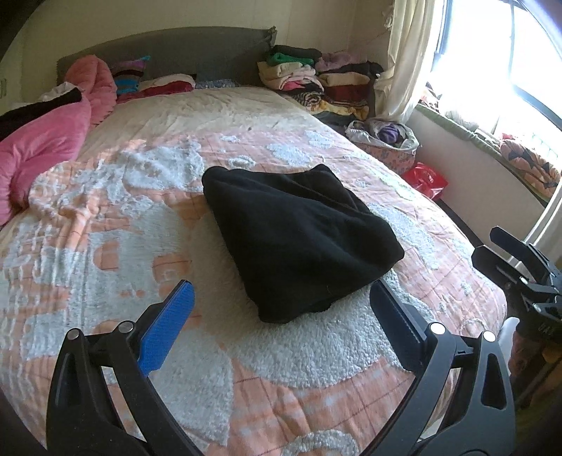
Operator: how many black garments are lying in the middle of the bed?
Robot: just one
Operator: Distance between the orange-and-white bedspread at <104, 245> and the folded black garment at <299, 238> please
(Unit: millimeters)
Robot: 267 millimetres
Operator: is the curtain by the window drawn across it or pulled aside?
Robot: pulled aside
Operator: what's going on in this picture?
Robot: black gripper arms reach over a bed with a patterned spread and a dark garment lying on it, with piled-up clothes and a bright window behind.
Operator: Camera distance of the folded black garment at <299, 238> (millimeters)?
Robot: 208 millimetres
